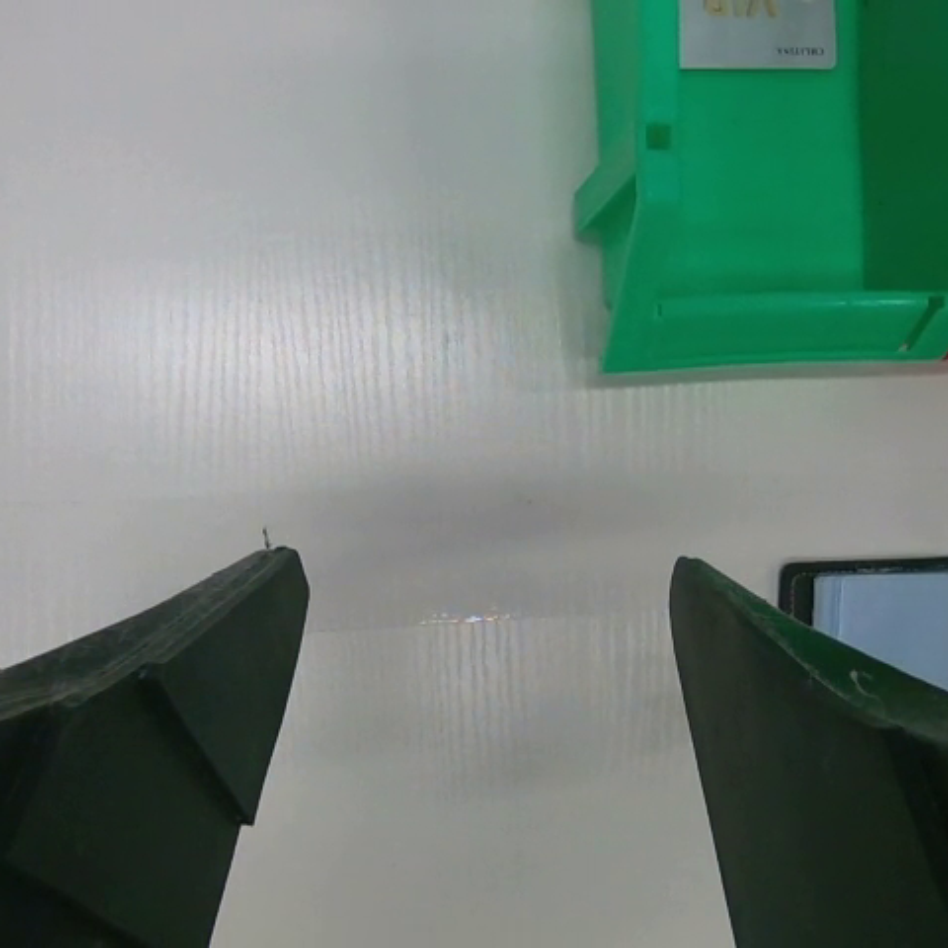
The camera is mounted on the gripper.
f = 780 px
Moving forward 9 cm along where it's aimed, does the hand stay short of the grey card? Yep
I need to line up with the grey card. How far sideways (centimeters)? 7.9 to the right
